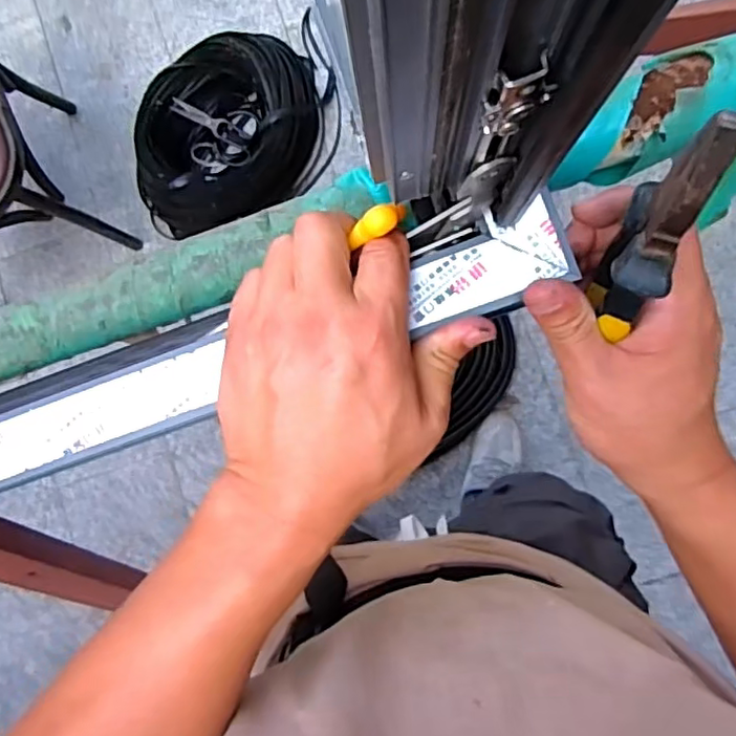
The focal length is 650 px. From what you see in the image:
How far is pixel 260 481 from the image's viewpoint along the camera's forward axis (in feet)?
1.04

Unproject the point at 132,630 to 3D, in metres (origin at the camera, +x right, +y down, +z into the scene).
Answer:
(-0.111, 0.122, 0.306)

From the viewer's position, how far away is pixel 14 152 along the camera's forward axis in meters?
1.17

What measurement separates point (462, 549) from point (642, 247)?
25.4cm

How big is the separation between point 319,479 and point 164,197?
52.29 inches

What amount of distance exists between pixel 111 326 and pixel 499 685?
0.32 m

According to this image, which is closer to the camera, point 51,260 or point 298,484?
point 298,484

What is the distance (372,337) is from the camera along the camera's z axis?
0.978 ft

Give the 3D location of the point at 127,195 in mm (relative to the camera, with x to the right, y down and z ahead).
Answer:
(-606, -436, 1583)

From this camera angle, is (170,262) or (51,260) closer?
(170,262)

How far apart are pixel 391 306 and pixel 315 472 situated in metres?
0.09

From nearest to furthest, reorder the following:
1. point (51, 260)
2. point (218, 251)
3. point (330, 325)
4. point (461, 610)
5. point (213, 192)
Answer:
point (330, 325), point (461, 610), point (218, 251), point (213, 192), point (51, 260)

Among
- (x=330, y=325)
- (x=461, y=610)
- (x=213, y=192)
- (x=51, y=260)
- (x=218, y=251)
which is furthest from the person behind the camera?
(x=51, y=260)

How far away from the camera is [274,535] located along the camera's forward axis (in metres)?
0.31

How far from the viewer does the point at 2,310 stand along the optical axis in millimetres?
443

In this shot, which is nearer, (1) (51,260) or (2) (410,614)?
(2) (410,614)

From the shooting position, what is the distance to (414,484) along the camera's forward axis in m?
1.50

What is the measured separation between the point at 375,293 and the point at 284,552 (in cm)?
13.0

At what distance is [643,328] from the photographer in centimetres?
32.3

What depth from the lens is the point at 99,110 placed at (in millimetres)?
1598

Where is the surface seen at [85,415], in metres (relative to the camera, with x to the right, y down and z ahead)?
(-0.157, 0.026, 0.354)

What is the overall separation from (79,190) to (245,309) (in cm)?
148.3

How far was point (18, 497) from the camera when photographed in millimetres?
1590
